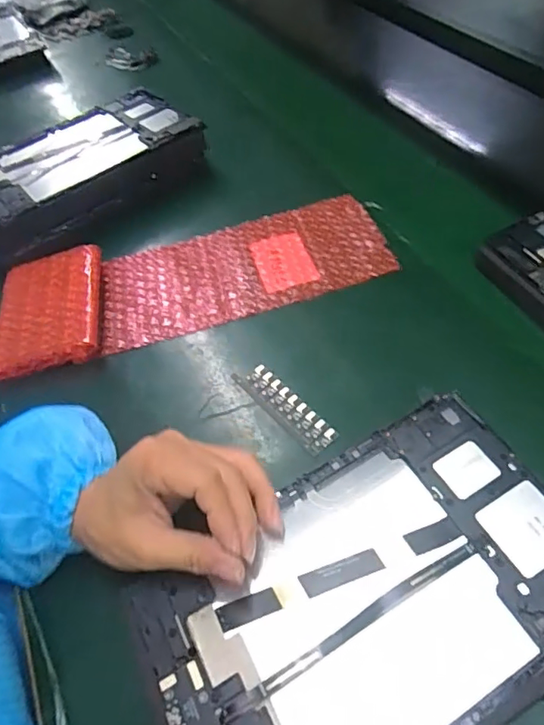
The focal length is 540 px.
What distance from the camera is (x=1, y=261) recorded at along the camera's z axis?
527 mm

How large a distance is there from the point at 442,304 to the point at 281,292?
0.136 m

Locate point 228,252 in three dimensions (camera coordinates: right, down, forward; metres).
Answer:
(-0.041, -0.106, 0.514)

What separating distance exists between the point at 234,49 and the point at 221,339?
1.810ft

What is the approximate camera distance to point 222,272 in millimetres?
501

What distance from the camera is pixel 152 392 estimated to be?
0.438 meters

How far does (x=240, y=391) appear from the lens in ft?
1.394

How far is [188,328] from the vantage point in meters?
0.470

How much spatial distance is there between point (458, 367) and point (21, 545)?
311 mm

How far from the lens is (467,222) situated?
1.757 feet

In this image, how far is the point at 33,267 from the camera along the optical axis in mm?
515

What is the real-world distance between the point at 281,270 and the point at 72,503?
26.1 cm

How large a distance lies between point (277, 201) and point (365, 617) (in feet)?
1.397

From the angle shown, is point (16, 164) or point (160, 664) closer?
point (160, 664)

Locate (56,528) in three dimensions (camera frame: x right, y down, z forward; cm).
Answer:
(-12.6, 9.7, 32.8)

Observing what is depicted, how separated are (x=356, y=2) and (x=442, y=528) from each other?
944 mm

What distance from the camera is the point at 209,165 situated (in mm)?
584

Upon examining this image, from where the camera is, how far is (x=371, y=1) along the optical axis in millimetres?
889

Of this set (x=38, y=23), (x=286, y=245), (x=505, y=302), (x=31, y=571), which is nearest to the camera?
(x=31, y=571)

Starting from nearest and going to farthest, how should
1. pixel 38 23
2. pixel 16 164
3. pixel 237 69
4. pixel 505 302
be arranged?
1. pixel 505 302
2. pixel 16 164
3. pixel 237 69
4. pixel 38 23

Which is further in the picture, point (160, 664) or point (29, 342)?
point (29, 342)

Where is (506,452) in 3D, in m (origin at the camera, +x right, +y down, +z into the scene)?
(0.145, 0.055, 0.335)

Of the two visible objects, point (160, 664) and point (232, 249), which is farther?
point (232, 249)
